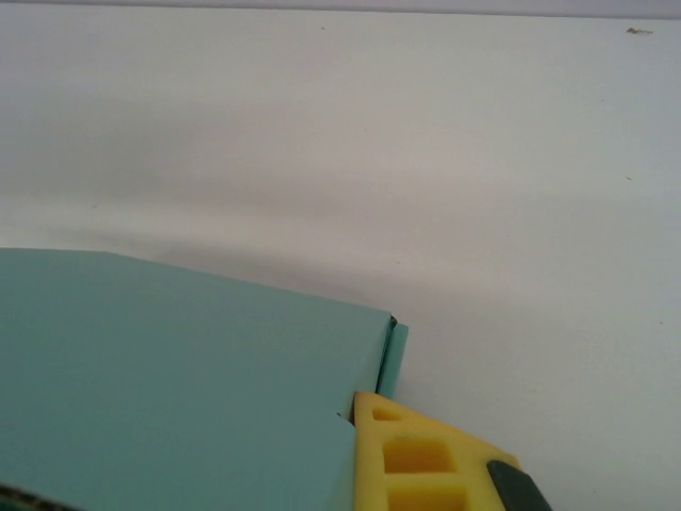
Operator: Distance of the point at column 610, row 276 relative to the point at column 276, row 69? Answer in centimetres.
Robot: 28.2 cm.
Operator: Are the camera and the point at column 569, row 244 separated by more than 9.4 cm?
Robot: Yep.
Operator: what is distance of the point at column 276, row 69 to the camera
Answer in centimetres.
Robot: 33.9 cm.
Operator: Would the point at column 591, row 153 be farther from the viewpoint than the point at column 478, row 423?
Robot: Yep.
Operator: what depth is the point at column 610, row 276 at
Answer in centimetres.
Robot: 21.0 cm.
Operator: For this image, determine the depth of the point at column 583, row 483. Answer in centimetres.
Robot: 16.0 cm.
Operator: Work out how far the point at column 642, row 407 is from the camera's viewpoint. Answer in centimetres.
Robot: 17.4 cm.
